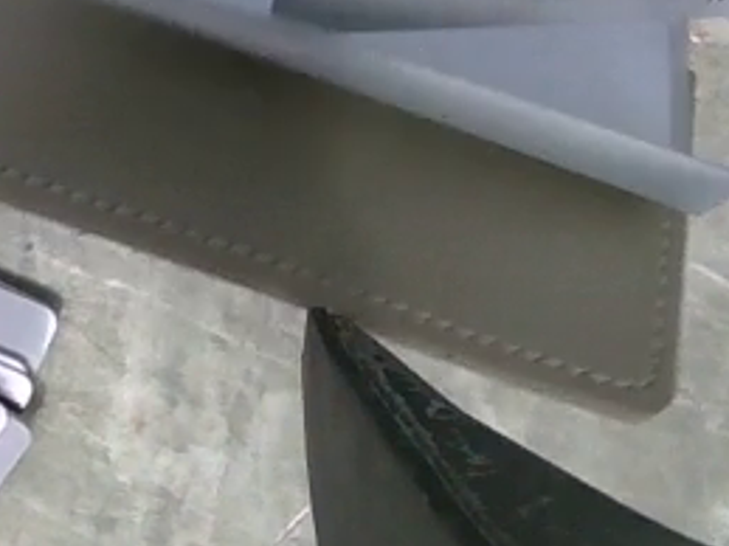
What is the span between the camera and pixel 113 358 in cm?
22.0

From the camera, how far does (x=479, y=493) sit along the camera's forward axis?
94mm

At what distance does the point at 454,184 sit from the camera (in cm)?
15.9

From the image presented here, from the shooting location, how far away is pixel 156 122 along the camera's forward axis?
0.152 m

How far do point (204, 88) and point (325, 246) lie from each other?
25mm

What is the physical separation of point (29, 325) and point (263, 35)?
0.088 meters

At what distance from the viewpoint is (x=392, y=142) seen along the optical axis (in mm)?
158

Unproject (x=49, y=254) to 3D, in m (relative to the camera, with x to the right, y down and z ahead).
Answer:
(-0.056, -0.003, 0.211)

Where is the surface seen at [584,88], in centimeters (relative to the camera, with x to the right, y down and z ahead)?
(2.6, -2.3, 15.6)

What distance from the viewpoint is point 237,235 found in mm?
152

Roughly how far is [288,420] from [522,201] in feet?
0.272

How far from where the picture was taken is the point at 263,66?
0.508 ft

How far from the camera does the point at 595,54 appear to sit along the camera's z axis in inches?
6.33

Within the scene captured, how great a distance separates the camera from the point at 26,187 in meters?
0.148

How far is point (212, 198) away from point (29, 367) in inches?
3.13

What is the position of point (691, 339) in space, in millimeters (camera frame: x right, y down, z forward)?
(56, 11, 227)

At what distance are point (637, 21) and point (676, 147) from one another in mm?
18

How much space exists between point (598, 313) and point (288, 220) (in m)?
0.041
